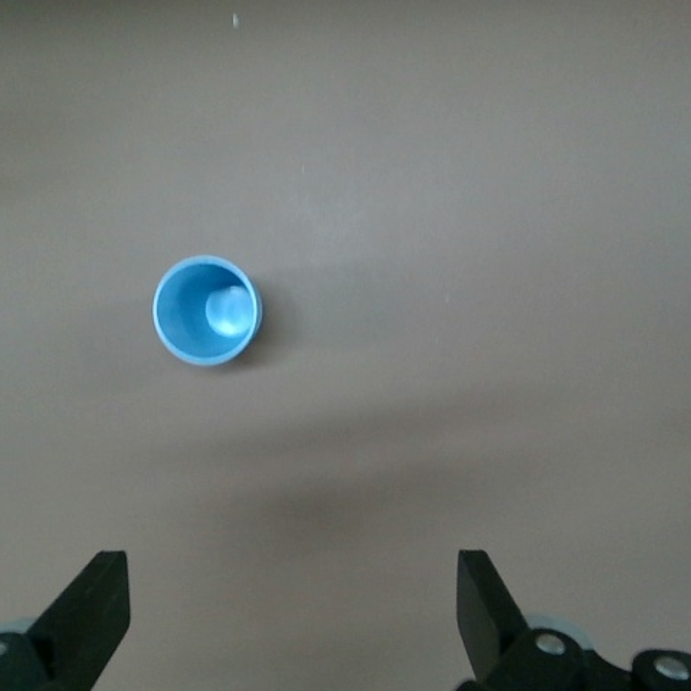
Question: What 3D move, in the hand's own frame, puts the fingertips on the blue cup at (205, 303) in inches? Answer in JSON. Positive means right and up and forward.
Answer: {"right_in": -4.2, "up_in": 3.0, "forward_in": 14.3}

